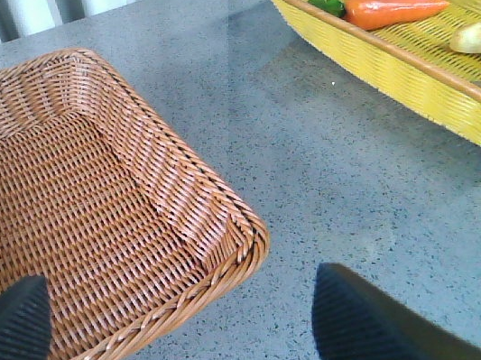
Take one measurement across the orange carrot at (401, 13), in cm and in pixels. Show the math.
Physical size ≈ 11.1 cm
Edge pixels: (347, 11), (432, 15)
Size in pixels = sqrt((432 - 347)^2 + (15 - 11)^2) = 85 px
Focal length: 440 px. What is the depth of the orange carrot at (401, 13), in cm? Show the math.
Depth = focal length * physical size / size in pixels = 440 * 11.1 / 85 = 57.5 cm
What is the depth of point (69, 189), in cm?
40.2
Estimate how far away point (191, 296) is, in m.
0.26
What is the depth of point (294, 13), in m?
0.51
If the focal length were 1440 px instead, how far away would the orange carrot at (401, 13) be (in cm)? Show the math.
Depth = focal length * physical size / size in pixels = 1440 * 11.1 / 85 = 188.0 cm
